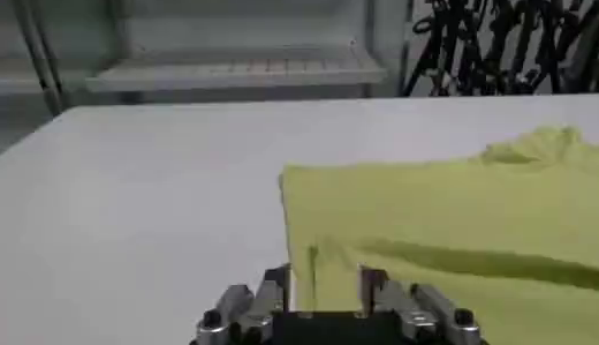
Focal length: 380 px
<question>If you measured from the camera, would the surface at column 58, row 186 or the shirt near column 475, row 255 be closer? Return JSON.</question>
<answer>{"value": "shirt near column 475, row 255"}</answer>
<question>Determine whether the surface at column 281, row 13 is positioned at a distance of less than 810 mm from the camera. Return JSON.</question>
<answer>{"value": false}</answer>
